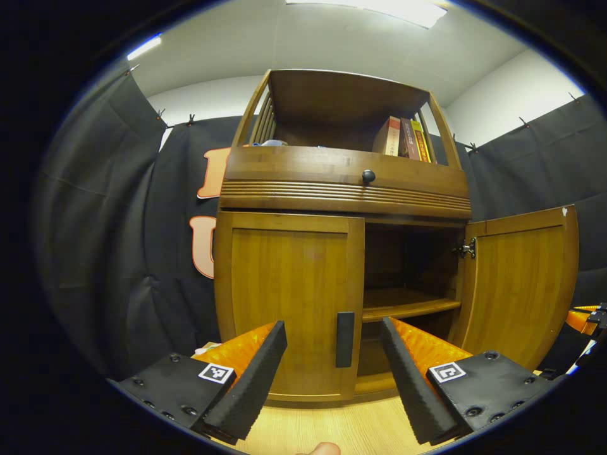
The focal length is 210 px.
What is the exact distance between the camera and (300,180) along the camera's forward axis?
0.38 metres

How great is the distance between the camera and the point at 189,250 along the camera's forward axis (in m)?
0.88

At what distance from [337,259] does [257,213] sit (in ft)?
0.58

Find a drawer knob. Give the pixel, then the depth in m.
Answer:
(368, 175), 0.360 m

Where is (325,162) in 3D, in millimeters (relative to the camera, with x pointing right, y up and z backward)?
(42, 151, -394)

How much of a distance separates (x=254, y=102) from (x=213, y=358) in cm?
62.7

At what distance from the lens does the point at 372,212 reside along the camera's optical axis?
37.2cm

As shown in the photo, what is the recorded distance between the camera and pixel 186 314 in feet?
2.78

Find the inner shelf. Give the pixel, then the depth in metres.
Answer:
[408, 307], 0.395 metres

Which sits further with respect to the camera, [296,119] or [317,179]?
[296,119]

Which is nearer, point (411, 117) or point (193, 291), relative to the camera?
point (411, 117)

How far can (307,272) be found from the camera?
14.12 inches

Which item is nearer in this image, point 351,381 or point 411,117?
point 351,381

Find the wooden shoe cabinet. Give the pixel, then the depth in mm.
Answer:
[346,189], 380 mm

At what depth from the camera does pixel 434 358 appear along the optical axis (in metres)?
0.07

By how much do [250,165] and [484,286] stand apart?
58.9 cm

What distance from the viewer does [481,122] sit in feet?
3.63

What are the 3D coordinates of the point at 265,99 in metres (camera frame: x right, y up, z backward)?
(-0.159, 0.530, -0.597)

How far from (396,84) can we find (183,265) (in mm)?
1300

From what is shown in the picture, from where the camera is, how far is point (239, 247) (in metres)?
0.36
